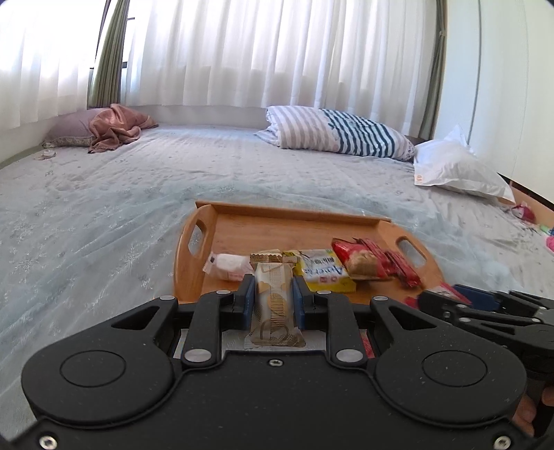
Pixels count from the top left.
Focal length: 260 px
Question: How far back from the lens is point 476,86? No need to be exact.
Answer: Approx. 1.1 meters.

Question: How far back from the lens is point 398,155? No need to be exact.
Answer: Approx. 1.3 meters.

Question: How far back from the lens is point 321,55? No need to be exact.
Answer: Approx. 1.4 meters.

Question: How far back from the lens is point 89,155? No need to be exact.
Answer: Approx. 0.7 meters.

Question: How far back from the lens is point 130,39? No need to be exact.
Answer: Approx. 1.2 meters.

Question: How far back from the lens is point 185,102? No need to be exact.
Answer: Approx. 1.4 meters.

